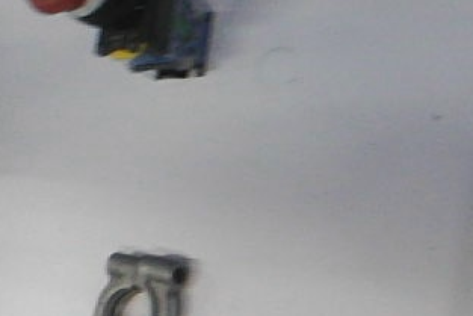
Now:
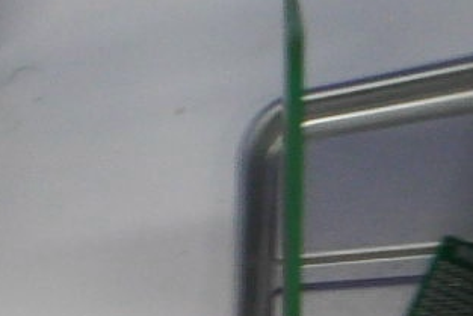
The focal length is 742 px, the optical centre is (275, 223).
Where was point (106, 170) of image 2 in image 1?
[361, 156]
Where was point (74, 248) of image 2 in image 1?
[321, 221]
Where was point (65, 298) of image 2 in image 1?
[308, 263]
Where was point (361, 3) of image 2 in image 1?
out of view
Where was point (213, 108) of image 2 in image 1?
out of view
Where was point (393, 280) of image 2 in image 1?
out of view
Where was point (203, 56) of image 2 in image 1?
out of view
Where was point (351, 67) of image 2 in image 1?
out of view
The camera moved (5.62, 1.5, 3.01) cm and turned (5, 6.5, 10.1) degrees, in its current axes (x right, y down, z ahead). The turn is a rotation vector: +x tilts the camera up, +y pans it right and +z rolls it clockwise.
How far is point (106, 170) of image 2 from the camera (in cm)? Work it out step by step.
In image 1: (361, 156)
Lens distortion: small
Without the rotation = (361, 156) rotated by (-5, -6.5, -10.1) degrees = (269, 214)
Parallax in x = 269 - 106 = 163 px
Pixels from centre = 269 - 275 = -6 px
Depth = (focal length × move right - pixels from centre × move ahead) / parallax = (742 × 5.62 - (-6) × 3.01) / 163 = (4170.04 - (-18.06)) / 163 = 4188.1 / 163 = 25.7 cm
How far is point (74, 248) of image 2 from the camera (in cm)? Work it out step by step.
In image 1: (321, 221)
Lens distortion: small
Without the rotation = (321, 221) rotated by (-5, -6.5, -10.1) degrees = (242, 285)
Parallax in x = 242 - 74 = 168 px
Pixels from centre = 242 - 275 = -33 px
Depth = (focal length × move right - pixels from centre × move ahead) / parallax = (742 × 5.62 - (-33) × 3.01) / 168 = (4170.04 - (-99.33)) / 168 = 4269.37 / 168 = 25.4 cm
